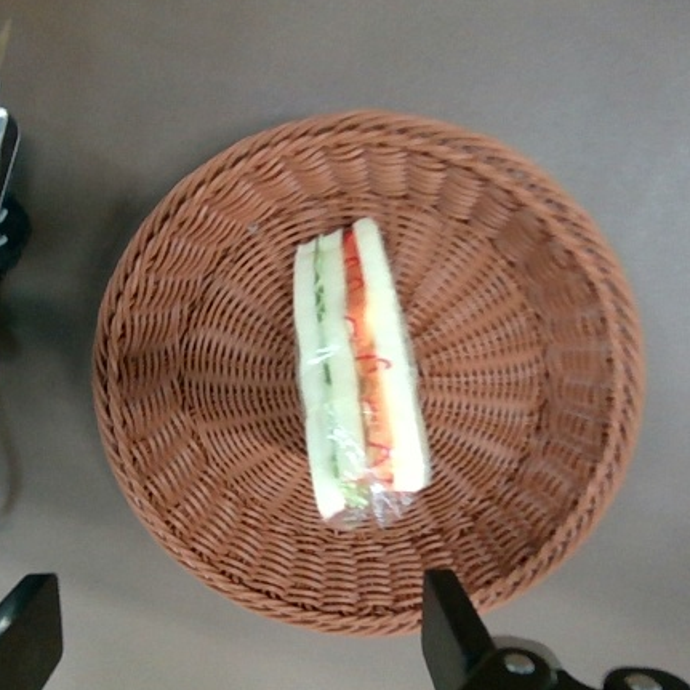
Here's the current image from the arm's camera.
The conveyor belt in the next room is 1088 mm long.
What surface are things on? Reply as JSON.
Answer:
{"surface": "plain grey surface"}
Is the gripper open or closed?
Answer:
It's open
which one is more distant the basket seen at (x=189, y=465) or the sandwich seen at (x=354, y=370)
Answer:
The basket is more distant.
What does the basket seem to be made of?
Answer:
Woven wicker or rattan
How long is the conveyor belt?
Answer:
The conveyor belt is 1088 mm long.
